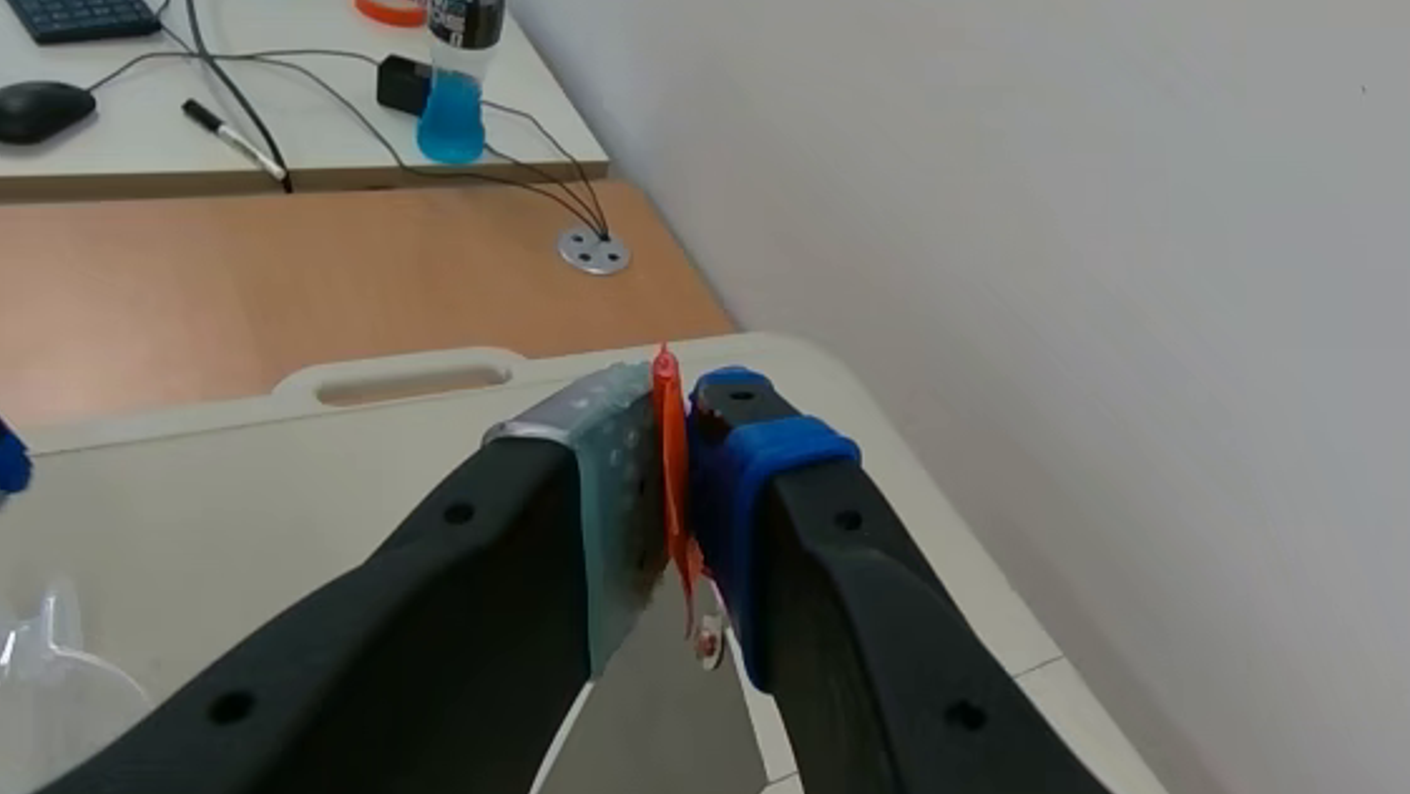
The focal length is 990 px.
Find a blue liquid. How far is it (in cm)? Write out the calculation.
Pixel: (453, 124)
Edge pixels: (451, 74), (451, 162)
Size in pixels = 162 - 74 = 88 px
Physical size ≈ 8.9 cm
Distance = focal length × physical size / size in pixels = 990 × 8.9 / 88 = 100.1 cm
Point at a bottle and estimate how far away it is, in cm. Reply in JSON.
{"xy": [466, 1], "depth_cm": 90.7}
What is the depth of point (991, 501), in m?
0.76
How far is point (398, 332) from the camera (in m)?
0.84
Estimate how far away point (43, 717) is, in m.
0.31
